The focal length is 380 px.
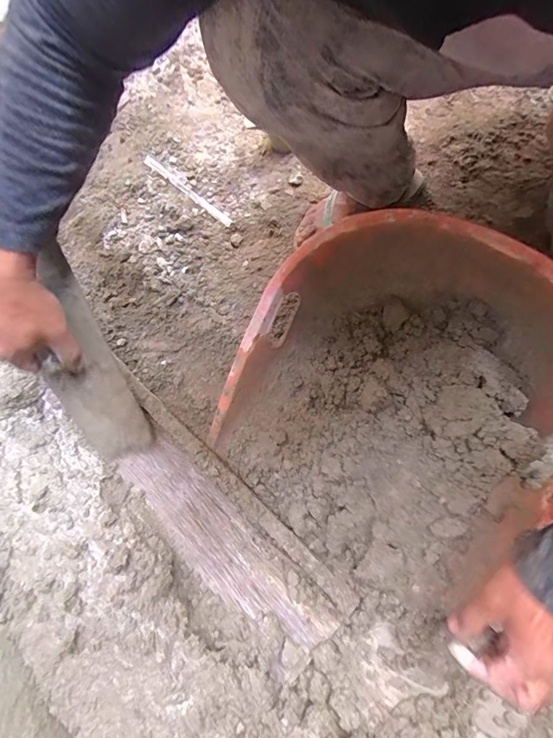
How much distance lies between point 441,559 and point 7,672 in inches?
20.65

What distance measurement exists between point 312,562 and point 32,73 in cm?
55.0

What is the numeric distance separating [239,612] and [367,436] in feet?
0.913

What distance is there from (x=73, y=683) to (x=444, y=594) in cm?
44.2

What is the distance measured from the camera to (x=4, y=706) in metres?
0.406

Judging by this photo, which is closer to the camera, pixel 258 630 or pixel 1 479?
pixel 258 630

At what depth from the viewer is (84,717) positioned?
42.2 cm

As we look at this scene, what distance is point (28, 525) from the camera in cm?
49.4

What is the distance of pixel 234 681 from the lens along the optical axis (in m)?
0.433

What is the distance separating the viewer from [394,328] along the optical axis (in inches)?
21.98

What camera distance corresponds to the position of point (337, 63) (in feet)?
0.882

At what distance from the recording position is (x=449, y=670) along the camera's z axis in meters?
0.444

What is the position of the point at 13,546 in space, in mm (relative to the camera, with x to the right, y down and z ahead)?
(-339, 229, 489)

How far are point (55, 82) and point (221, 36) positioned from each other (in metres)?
0.152

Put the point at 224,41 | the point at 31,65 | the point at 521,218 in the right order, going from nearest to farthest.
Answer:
the point at 224,41 < the point at 31,65 < the point at 521,218

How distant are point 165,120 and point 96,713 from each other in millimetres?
922

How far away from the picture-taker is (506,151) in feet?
2.141

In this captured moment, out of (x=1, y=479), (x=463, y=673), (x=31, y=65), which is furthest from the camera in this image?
(x=1, y=479)

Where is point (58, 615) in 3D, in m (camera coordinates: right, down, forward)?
(-0.258, 0.291, 0.447)

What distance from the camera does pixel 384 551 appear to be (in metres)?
0.453

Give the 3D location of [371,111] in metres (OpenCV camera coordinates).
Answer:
(0.083, -0.223, 0.328)

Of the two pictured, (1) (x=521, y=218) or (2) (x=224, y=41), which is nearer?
(2) (x=224, y=41)
